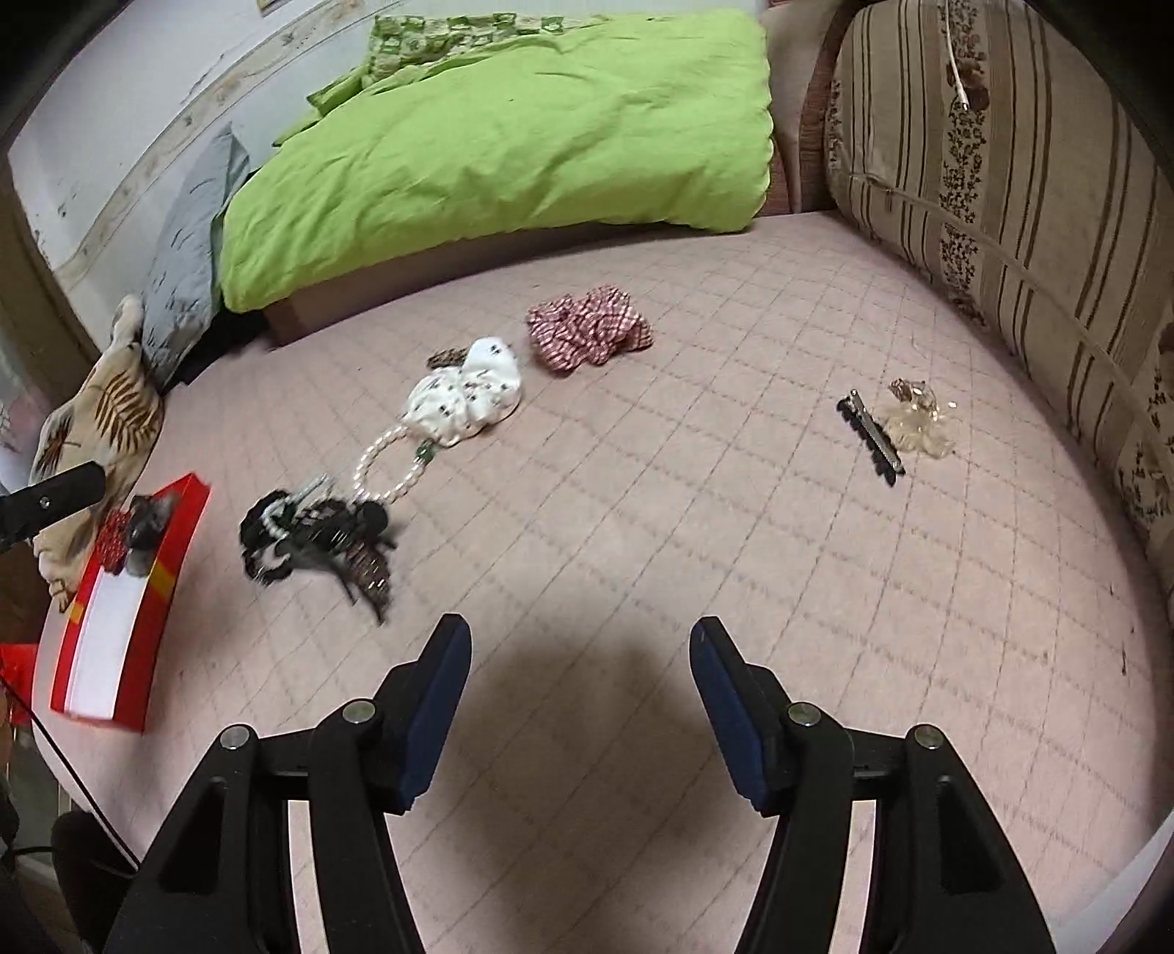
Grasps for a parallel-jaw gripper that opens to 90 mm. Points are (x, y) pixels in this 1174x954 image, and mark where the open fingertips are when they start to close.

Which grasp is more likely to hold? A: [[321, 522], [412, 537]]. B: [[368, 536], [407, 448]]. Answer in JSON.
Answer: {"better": "A", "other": "finger_hits_object"}

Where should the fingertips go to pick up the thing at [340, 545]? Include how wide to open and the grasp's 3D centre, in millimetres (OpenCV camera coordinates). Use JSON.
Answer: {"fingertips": [[319, 595], [361, 499]], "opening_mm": 72, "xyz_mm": [-149, 24, 252]}

